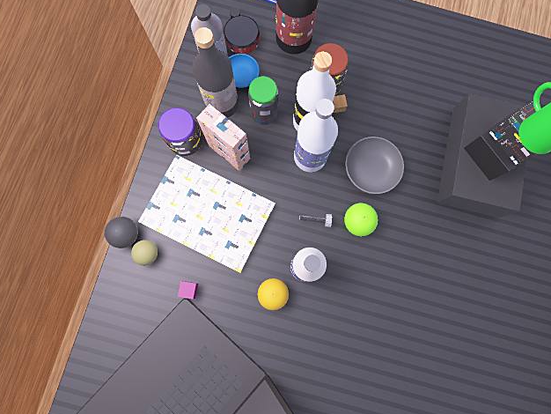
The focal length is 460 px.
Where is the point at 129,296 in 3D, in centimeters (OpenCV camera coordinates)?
(-30.8, 18.8, 100.6)

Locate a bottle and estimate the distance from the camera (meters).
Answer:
(316, 136), 0.843 meters

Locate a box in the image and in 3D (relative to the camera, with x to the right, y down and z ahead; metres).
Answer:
(224,136), at (-0.095, -0.133, 0.874)

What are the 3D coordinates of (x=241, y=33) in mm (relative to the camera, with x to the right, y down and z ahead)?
(-79, -407, 1071)

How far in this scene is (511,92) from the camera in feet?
3.578

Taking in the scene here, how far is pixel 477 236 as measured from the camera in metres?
1.032

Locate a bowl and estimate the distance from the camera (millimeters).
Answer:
[244,70], 1089 millimeters

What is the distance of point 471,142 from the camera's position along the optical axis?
3.184 feet

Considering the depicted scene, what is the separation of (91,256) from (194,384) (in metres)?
1.092

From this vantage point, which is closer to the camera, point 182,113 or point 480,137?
point 480,137

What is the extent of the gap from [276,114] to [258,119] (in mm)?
47

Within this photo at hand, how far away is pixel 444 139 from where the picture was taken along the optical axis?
42.10 inches

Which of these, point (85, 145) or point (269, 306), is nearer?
point (269, 306)

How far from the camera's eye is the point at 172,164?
1040mm

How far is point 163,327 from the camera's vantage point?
985 mm

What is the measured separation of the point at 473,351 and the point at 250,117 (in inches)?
28.25

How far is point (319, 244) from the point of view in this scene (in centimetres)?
102.7

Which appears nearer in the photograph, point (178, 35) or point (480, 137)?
point (480, 137)

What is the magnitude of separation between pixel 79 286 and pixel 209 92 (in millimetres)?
1246

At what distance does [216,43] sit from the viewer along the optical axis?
39.18 inches
